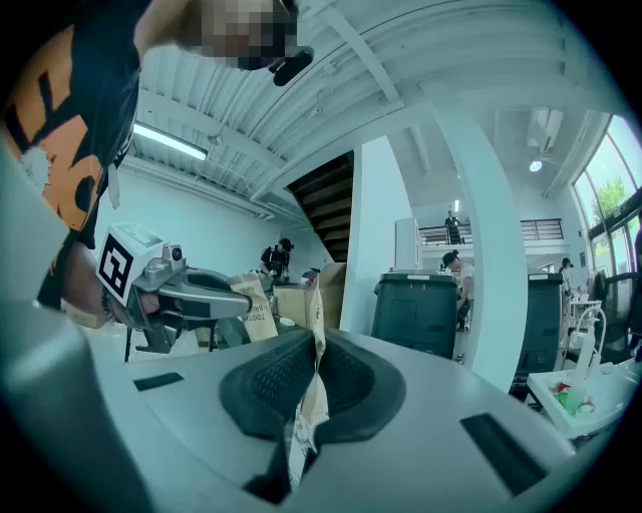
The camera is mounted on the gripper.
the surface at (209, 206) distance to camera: 2.66 m
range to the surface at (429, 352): 0.69 m
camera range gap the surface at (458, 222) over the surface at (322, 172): 1.99 m
